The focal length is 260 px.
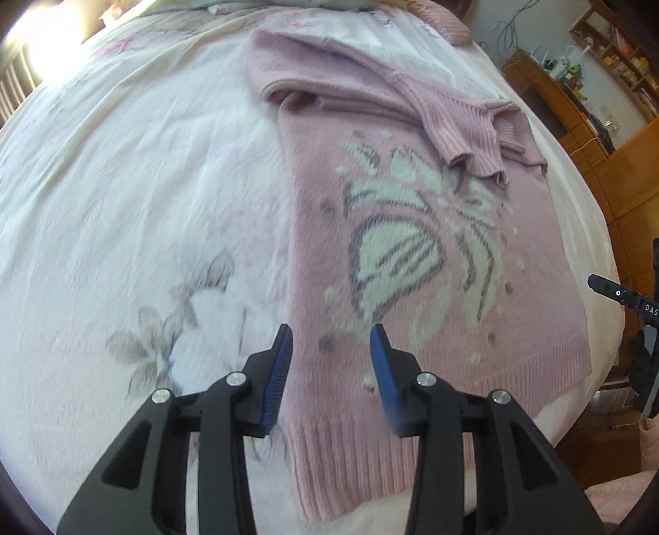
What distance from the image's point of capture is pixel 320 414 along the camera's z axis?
0.140 meters

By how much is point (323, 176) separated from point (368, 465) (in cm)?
21.5

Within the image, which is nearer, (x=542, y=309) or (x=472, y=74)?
(x=542, y=309)

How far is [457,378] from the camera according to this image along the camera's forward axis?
170 millimetres

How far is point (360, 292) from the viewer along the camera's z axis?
0.173 metres

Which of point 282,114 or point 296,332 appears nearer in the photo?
point 296,332

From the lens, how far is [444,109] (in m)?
0.238

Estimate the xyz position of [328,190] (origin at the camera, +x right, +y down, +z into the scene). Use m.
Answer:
(-0.001, -0.059, 0.191)

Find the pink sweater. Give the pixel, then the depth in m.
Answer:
(412, 288), 0.183 m

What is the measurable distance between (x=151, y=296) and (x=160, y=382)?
5.6 centimetres

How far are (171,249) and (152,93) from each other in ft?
0.725

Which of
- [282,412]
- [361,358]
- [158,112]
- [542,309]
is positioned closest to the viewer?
[282,412]

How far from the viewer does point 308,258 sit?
0.173 meters

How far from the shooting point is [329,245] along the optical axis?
0.178m

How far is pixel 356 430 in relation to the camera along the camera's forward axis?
0.462ft

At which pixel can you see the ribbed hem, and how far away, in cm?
(363, 447), 13.7 cm

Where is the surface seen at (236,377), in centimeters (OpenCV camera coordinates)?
(-3.1, 3.6, 7.5)

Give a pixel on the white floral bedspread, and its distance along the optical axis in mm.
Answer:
(120, 205), 150 mm

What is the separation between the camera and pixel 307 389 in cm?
14.4

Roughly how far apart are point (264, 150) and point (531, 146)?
46.4cm
